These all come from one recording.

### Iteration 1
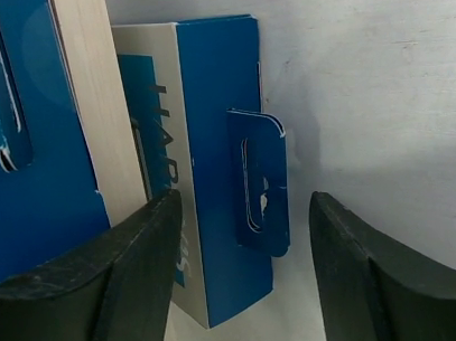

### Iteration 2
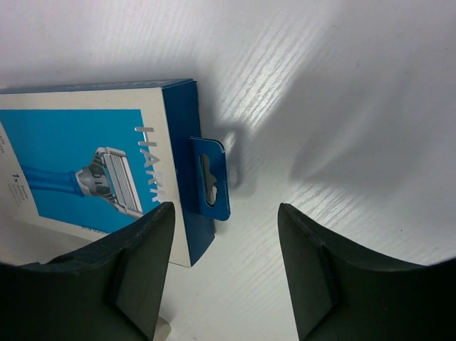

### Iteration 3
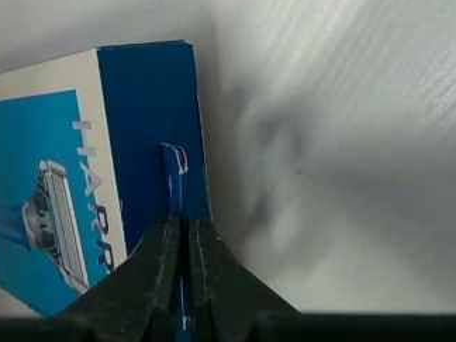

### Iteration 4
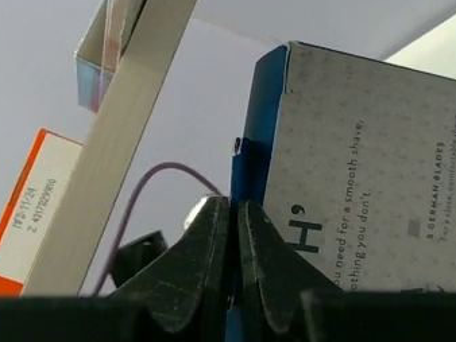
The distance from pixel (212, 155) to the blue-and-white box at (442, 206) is eighty centimetres.
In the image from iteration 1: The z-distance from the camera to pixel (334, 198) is thirteen centimetres.
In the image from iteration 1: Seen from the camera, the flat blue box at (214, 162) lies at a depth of fifteen centimetres.
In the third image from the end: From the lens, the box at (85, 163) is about eighteen centimetres away.
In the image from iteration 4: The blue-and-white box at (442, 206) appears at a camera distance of sixteen centimetres.
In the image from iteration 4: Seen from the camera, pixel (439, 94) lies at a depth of seventeen centimetres.
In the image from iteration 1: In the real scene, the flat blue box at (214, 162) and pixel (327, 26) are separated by six centimetres, point to point.
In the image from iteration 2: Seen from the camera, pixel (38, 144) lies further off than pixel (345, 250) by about eleven centimetres.
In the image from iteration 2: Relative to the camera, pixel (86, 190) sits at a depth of nineteen centimetres.
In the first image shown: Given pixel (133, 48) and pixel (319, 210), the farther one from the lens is pixel (133, 48).
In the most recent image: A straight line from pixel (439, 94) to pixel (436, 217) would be four centimetres long.
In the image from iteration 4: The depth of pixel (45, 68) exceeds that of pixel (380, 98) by seventy-two centimetres.
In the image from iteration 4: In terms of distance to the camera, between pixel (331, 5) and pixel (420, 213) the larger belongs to pixel (331, 5).
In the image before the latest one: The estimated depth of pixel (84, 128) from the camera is sixteen centimetres.
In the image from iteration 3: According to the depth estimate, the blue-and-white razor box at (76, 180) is eighteen centimetres from the camera.
